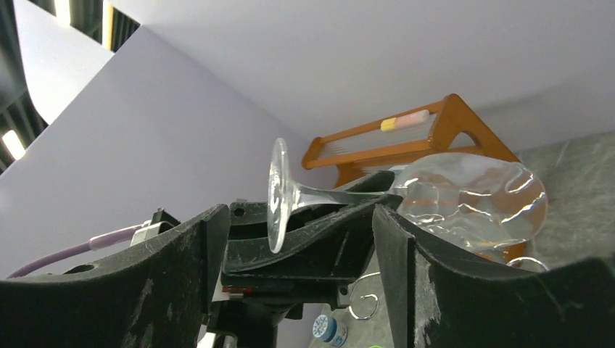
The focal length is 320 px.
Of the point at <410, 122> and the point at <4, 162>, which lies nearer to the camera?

Going with the point at <410, 122>.

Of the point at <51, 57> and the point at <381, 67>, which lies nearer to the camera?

Going with the point at <381, 67>.

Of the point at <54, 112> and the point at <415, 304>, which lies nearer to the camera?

Going with the point at <415, 304>.

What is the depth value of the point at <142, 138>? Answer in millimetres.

Estimated at 827 mm.

